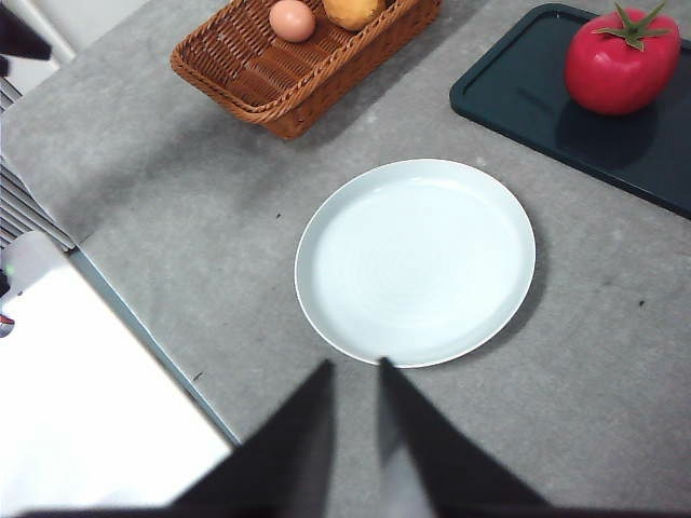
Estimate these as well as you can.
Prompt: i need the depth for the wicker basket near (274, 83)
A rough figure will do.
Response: Approximately 0.55 meters.

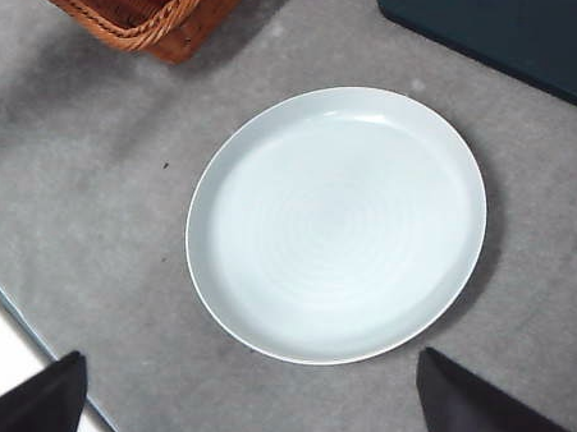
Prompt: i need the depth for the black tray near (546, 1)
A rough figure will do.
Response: Approximately 0.38 meters.

